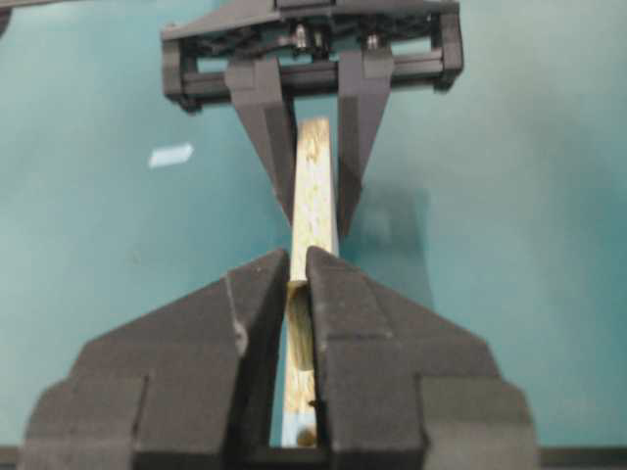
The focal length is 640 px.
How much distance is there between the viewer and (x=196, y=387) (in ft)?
0.249

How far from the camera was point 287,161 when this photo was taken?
0.322 meters

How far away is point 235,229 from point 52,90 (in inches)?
11.33

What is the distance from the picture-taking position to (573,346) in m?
0.253

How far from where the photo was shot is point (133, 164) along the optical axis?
414 mm

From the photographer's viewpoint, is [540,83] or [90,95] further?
[90,95]

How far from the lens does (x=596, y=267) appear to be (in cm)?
28.5

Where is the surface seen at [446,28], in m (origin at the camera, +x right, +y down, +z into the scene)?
(0.070, -0.109, 0.323)

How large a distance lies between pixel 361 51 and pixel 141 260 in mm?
156

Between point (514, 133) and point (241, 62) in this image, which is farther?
point (514, 133)

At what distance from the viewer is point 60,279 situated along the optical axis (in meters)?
0.331

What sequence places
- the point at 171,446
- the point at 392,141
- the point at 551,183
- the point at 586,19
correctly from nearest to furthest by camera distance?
the point at 171,446 → the point at 551,183 → the point at 392,141 → the point at 586,19

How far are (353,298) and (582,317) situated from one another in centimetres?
19.3

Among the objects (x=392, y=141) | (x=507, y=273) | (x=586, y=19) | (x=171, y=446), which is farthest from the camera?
(x=586, y=19)

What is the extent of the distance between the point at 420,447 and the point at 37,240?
1.108 feet

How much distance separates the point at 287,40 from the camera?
317 millimetres

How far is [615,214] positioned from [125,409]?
29.5cm

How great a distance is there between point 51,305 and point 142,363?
26.0cm

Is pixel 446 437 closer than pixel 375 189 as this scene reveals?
Yes

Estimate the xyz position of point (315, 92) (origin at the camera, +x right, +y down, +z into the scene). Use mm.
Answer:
(4, -81, 341)

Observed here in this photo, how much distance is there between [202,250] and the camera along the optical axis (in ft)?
1.087

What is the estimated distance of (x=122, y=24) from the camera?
2.080ft

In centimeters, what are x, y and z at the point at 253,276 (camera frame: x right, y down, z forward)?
(-1.1, 0.6, 12.0)
